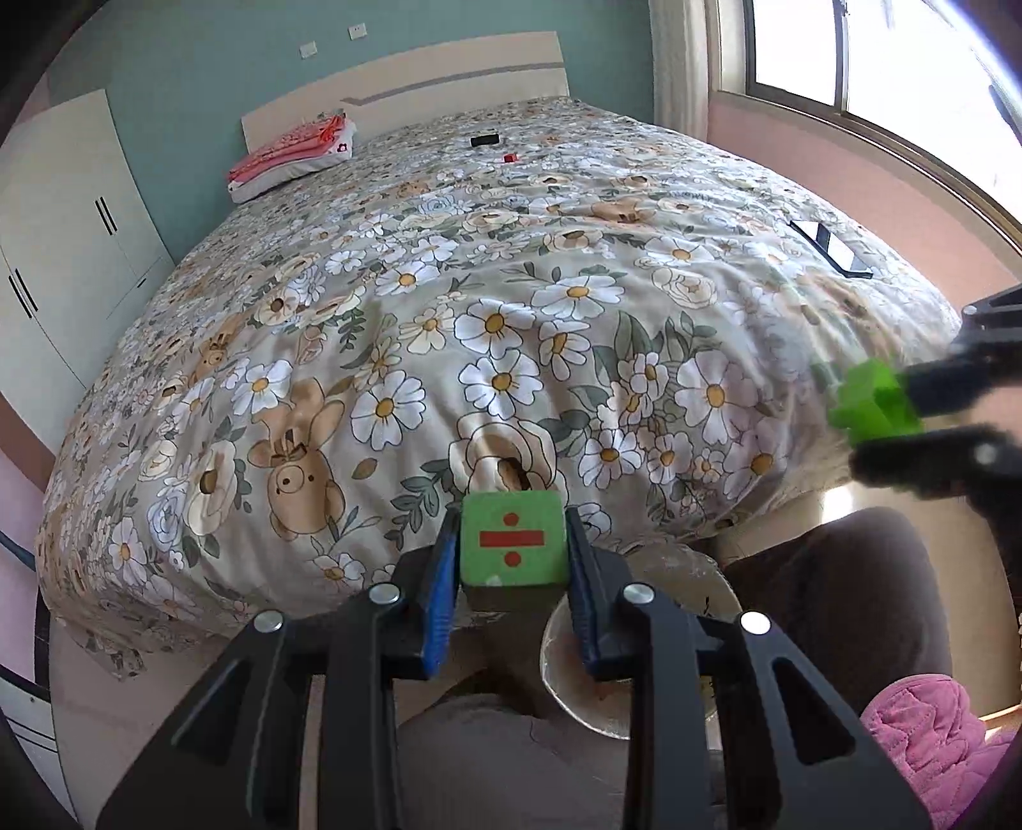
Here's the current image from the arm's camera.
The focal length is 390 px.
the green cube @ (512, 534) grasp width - 1.2 in.
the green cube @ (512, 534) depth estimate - 4.2 in.
